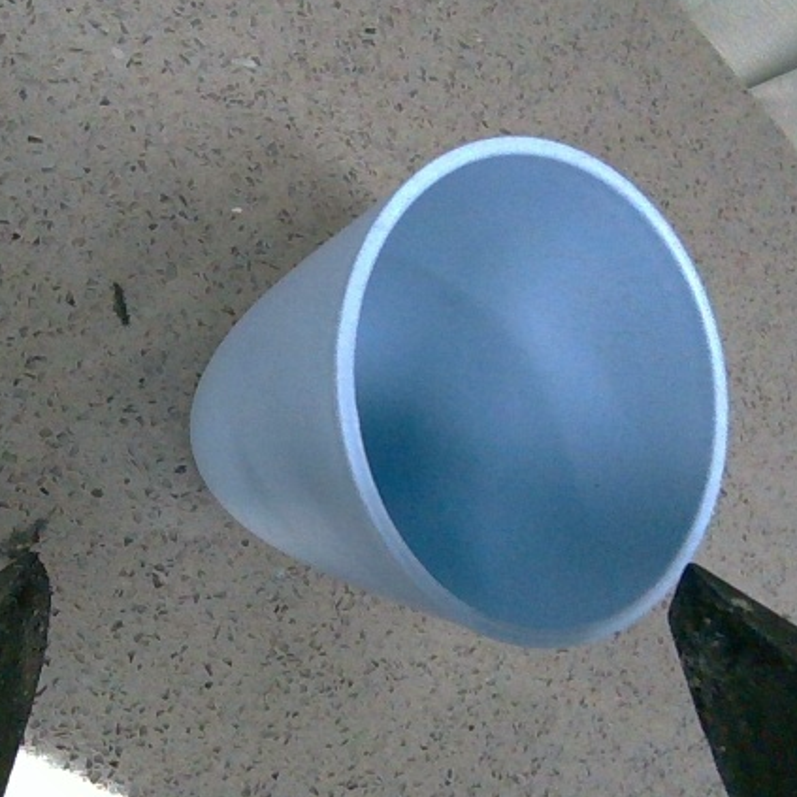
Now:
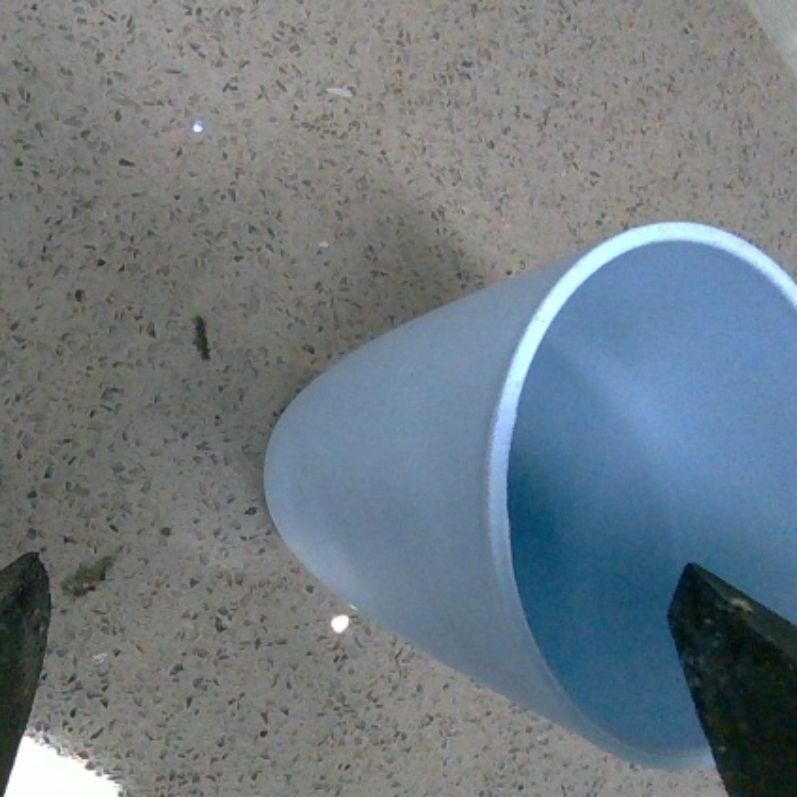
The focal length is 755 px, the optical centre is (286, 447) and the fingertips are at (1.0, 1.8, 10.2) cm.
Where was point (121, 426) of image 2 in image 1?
[46, 393]
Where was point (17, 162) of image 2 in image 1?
out of view
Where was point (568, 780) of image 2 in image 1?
[518, 719]
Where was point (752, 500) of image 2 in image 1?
[634, 409]
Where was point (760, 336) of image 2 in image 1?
[621, 249]
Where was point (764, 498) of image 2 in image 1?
[644, 406]
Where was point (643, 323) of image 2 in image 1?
[515, 246]
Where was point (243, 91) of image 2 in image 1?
[147, 65]
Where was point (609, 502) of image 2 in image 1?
[514, 428]
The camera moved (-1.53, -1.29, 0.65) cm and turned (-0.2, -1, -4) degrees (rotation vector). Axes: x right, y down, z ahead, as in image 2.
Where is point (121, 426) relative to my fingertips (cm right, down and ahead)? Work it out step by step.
In image 1: (46, 393)
Lens distortion: small
Corrected for the turn = (46, 393) rotated by (0.2, 1, 4) degrees = (65, 375)
Parallax in x = 65 - 121 = -56 px
Pixels from centre = 65 - 286 = -221 px
Depth = (focal length * move right - pixels from centre * move ahead) / parallax = (755 * (-1.53) - (-221) * 0.65) / (-56) = (-1155.15 - (-143.65)) / (-56) = -1011.5 / (-56) = 18.1 cm
Right of the camera = (x - centre x) * depth / focal length = (121 - 286) * 18.1 / 755 = -4.0 cm
Down from the camera = (y - centre y) * depth / focal length = (426 - 447) * 18.1 / 755 = -0.5 cm
Offset = (right, down, depth) - fingertips = (-4.0, -0.5, 18.1) - (1.0, 1.8, 10.2) = (-5.0, -2.3, 7.9) cm
Between the fingers? no
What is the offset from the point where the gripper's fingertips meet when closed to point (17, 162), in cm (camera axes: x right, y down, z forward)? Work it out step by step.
In image 1: out of view, so can't triangulate
Estimated depth ~ 16.7 cm
Right of the camera = (x - centre x) * depth / focal length = (17 - 286) * 16.7 / 755 = -6.0 cm
Down from the camera = (y - centre y) * depth / focal length = (162 - 447) * 16.7 / 755 = -6.3 cm
Offset = (right, down, depth) - fingertips = (-6.0, -6.3, 16.7) - (1.0, 1.8, 10.2) = (-7.0, -8.1, 6.5) cm
Between the fingers? no
